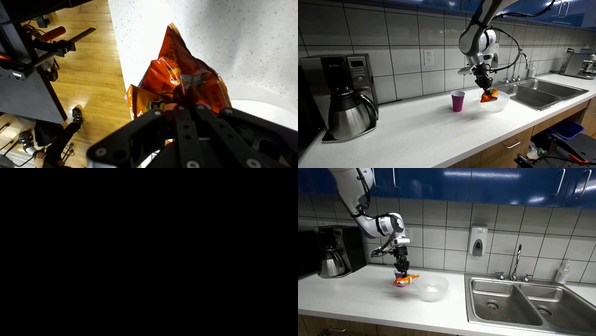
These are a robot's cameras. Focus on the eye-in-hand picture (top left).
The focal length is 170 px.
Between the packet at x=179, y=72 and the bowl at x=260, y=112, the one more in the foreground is the packet.
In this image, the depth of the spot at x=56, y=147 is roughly 1.749 m.
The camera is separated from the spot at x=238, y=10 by 0.242 m.
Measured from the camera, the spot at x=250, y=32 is 0.253 m away.
